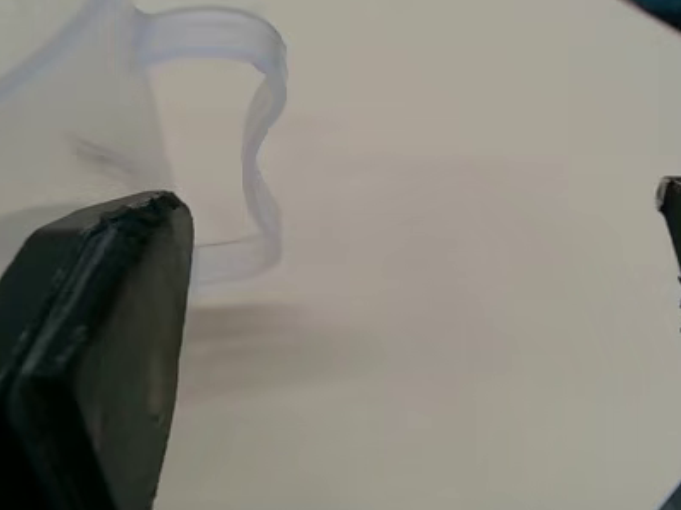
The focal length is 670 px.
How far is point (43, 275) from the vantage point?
0.066 meters

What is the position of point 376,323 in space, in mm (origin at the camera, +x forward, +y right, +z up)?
(174, 9, -18)

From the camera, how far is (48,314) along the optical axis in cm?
6.1

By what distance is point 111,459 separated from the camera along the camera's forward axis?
0.065m

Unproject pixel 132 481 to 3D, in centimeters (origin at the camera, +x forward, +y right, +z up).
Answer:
(6.9, -2.1, -2.3)

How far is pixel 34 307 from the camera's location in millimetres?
62

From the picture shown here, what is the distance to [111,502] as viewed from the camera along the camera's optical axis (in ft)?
0.214

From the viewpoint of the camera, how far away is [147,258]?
2.99 inches

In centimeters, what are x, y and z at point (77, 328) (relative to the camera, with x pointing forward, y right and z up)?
(6.0, -2.4, -0.7)

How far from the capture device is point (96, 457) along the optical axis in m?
0.062

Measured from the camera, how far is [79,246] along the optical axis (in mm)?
70

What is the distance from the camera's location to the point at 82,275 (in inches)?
2.60
